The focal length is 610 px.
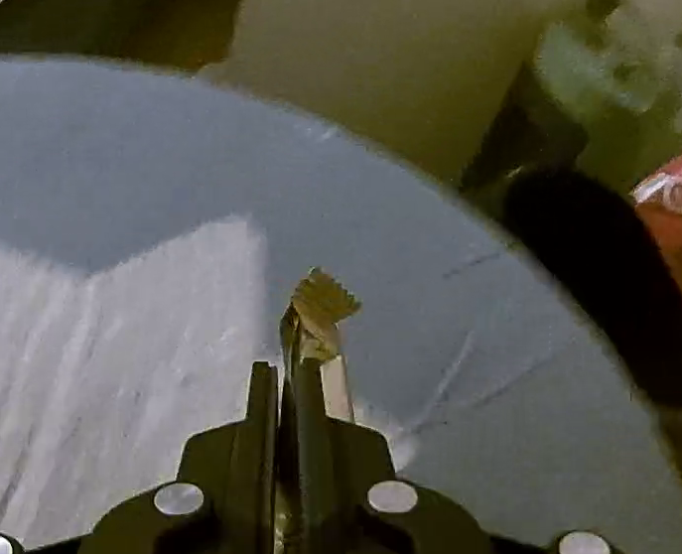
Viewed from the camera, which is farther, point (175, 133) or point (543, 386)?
point (175, 133)

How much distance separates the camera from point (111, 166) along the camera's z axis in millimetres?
284

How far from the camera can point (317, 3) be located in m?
0.672

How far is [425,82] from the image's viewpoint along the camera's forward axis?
75.0 centimetres

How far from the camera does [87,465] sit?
0.624ft

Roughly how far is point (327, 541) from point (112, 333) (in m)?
0.174

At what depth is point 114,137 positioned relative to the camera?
29.6cm

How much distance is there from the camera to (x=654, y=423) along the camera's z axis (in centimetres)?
28.5

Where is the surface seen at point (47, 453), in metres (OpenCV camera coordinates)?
(-0.099, 0.062, 0.187)

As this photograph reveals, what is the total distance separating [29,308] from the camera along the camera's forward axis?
0.720 ft

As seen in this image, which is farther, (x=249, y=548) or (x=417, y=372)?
(x=417, y=372)

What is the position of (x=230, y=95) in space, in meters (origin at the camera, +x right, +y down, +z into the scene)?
(-0.065, -0.108, 0.351)

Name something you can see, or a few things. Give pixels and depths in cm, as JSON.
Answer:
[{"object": "golden snack wrapper", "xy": [323, 313], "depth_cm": 13.8}, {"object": "white star", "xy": [53, 382], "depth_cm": 20.4}, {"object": "bin", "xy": [609, 283], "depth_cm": 60.4}]

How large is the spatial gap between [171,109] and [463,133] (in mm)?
558

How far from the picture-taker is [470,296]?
304 millimetres

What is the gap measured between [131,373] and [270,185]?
5.22 inches

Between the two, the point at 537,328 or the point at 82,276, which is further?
the point at 537,328

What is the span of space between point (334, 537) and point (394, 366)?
0.610 ft
